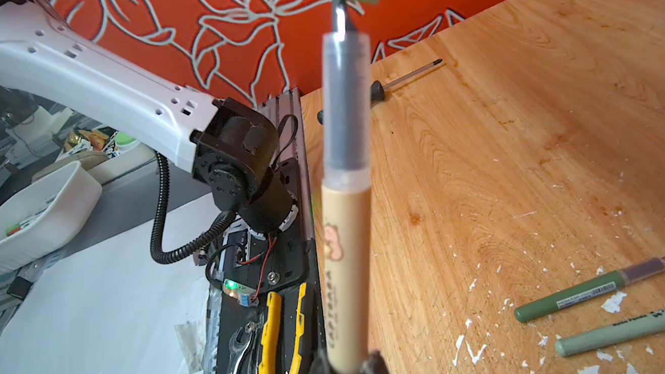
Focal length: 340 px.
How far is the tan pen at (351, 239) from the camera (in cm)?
8.3
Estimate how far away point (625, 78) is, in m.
0.384
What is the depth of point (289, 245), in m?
0.399
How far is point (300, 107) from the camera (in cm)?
62.1
